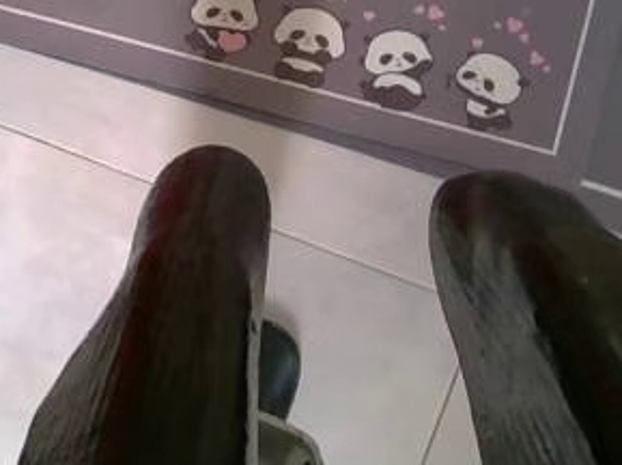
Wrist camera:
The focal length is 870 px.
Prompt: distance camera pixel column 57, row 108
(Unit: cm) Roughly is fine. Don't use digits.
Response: Sixty-three centimetres.

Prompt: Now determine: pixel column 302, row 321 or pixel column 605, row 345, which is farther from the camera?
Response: Pixel column 302, row 321.

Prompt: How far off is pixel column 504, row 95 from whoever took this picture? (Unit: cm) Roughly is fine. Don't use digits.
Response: Sixty-three centimetres.

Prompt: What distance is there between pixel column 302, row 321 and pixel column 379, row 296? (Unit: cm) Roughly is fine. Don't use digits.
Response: Six centimetres.

